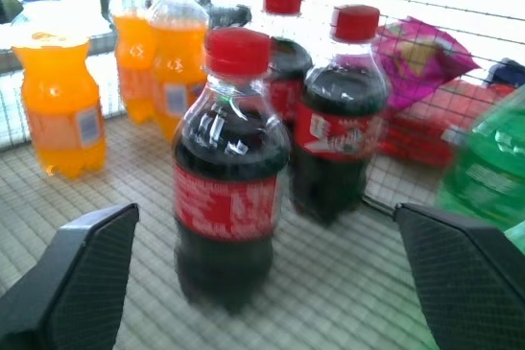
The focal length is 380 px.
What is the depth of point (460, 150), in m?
0.226
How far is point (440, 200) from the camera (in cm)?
24.4
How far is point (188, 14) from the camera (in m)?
0.343
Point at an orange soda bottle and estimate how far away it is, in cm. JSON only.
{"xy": [60, 102], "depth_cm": 30.1}
